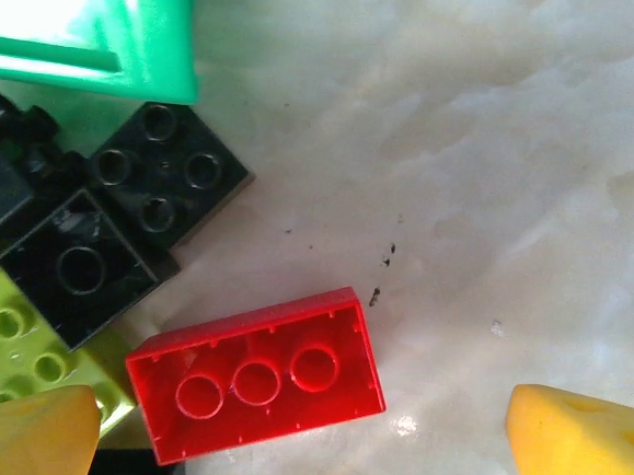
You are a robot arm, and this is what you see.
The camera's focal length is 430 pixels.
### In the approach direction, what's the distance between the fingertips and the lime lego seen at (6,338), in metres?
0.022 m.

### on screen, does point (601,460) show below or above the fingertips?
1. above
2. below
2

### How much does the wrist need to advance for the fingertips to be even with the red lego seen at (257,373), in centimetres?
2.4 cm.

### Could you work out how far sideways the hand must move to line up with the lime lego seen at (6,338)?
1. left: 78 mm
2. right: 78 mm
1

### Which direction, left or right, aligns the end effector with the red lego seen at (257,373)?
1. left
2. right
1

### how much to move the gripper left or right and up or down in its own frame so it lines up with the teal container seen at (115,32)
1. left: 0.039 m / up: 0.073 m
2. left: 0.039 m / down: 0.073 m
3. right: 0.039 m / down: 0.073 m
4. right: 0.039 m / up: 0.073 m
1

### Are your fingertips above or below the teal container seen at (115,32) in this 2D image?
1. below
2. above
1

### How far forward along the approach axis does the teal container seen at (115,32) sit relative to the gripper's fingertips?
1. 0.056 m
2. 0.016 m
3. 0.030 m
3

